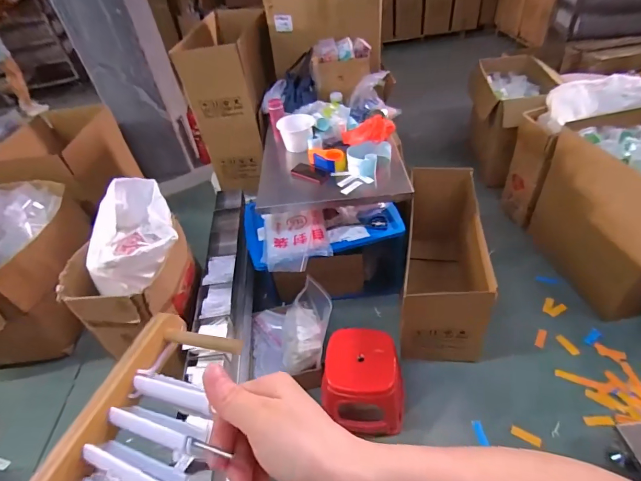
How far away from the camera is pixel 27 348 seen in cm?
153.2

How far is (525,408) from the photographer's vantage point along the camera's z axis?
125.0 centimetres

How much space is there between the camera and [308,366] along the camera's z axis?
1.359 m

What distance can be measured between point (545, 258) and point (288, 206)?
4.352 feet

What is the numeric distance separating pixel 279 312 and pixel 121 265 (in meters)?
0.689

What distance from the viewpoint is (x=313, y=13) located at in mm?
1760

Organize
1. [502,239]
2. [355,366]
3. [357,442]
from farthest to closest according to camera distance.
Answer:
[502,239] → [355,366] → [357,442]

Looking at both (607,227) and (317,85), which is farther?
(317,85)

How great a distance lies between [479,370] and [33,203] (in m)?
1.968

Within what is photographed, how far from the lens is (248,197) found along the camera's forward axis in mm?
1938

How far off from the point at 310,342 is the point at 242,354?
272mm

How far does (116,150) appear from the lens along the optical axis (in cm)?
206.1

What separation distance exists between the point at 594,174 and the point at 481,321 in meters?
0.690

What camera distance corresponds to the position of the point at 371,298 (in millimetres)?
1692

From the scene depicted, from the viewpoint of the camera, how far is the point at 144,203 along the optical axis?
4.832 ft

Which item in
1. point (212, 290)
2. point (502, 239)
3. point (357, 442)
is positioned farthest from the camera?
point (502, 239)

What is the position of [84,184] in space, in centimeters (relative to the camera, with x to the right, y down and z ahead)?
(-117.1, -27.9, 178.9)

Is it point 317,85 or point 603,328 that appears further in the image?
point 317,85

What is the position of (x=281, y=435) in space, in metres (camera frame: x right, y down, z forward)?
(-0.023, 0.116, 0.214)

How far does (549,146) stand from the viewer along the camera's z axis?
163.1 centimetres

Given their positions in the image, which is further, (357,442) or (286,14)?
(286,14)

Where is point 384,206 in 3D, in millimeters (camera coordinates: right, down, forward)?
(269, -145, 1525)

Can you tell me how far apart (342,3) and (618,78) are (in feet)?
4.231
